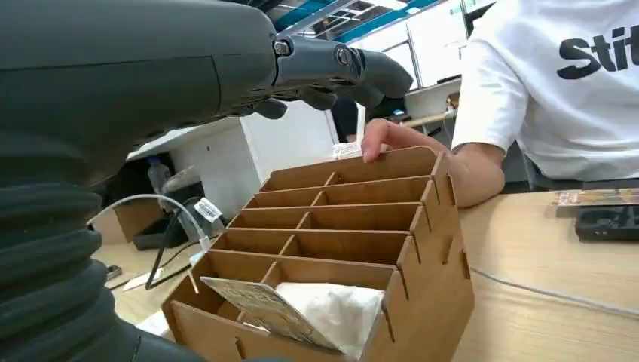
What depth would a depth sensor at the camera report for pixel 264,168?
approx. 55.8 centimeters

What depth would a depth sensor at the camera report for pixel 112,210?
approx. 98.9 centimeters

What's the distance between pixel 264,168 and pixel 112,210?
approx. 69.6 centimeters

